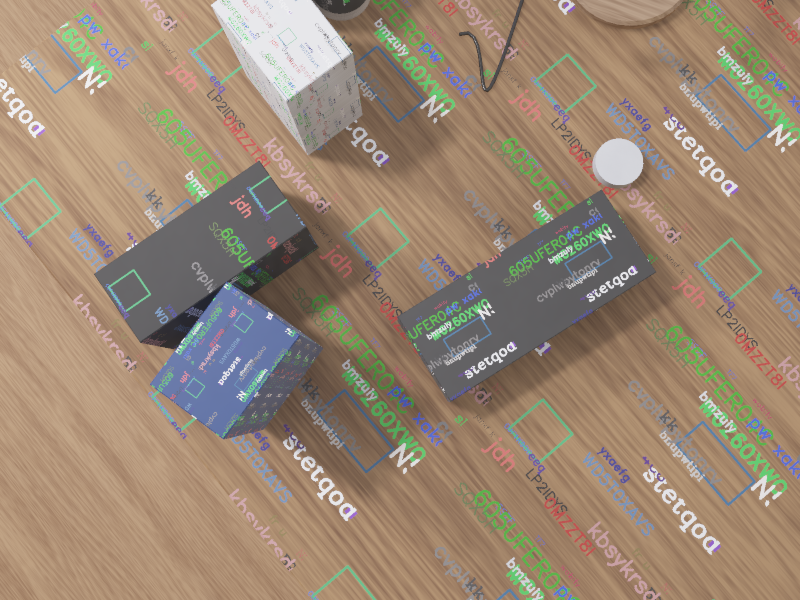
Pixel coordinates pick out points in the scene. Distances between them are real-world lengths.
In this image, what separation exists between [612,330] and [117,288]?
0.42 meters

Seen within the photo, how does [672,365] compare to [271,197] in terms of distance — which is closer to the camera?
[271,197]

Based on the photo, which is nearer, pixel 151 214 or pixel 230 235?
pixel 230 235

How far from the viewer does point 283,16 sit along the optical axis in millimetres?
664

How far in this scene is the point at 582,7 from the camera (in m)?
0.81

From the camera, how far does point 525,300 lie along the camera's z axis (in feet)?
2.42

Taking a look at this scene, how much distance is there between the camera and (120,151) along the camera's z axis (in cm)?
80.8

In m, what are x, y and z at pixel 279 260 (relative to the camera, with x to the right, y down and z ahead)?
(-0.100, -0.033, 0.742)

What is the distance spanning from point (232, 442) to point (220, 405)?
0.18 m

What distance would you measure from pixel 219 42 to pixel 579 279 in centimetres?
39.2

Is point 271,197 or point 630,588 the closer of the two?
point 271,197

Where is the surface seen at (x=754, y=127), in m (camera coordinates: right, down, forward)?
(0.321, -0.156, 0.806)

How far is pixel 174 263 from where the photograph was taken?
0.70 meters

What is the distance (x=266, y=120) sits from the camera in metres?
0.81

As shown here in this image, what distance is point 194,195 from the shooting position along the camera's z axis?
803 millimetres

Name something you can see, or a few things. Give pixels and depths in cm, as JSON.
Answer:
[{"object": "box", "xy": [236, 365], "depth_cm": 61.3}]

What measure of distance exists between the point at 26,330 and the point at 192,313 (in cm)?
83.3

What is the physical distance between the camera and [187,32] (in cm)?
82.0
